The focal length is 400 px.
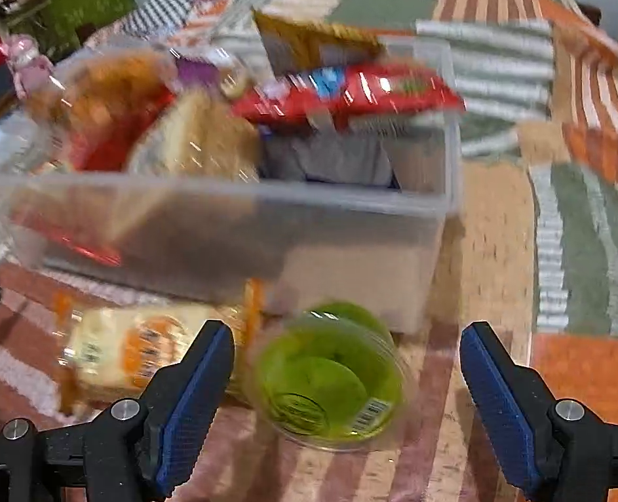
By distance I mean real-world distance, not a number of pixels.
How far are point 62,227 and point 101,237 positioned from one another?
2.9 centimetres

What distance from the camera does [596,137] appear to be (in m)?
0.217

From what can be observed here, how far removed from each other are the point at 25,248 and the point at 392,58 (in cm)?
23.6

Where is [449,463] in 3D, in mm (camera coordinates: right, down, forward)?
(48, 77, 125)

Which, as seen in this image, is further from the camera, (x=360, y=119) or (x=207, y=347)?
(x=360, y=119)

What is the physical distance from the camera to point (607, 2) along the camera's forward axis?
0.984m

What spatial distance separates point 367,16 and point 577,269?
1.076 ft

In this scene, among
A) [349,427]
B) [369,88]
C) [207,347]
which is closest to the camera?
[207,347]

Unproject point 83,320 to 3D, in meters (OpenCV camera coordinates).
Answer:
(-0.097, 0.031, 0.154)

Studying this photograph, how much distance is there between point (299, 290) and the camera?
0.159 metres

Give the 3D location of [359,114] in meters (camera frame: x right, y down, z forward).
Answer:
(0.019, -0.054, 0.152)

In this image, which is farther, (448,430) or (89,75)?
(89,75)

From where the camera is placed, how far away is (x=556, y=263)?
16.9 cm

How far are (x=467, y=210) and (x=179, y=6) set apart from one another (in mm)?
986

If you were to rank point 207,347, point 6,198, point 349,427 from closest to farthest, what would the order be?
1. point 207,347
2. point 349,427
3. point 6,198

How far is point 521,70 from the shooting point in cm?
26.6

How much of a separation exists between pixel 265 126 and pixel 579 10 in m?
0.693

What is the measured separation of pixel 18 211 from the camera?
18.0 centimetres

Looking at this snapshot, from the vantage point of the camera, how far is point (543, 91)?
26.0 centimetres

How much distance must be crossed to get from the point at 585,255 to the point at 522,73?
0.178m

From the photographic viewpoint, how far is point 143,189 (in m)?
0.139

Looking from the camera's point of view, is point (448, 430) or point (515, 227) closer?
point (448, 430)

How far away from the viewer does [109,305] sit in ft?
0.634
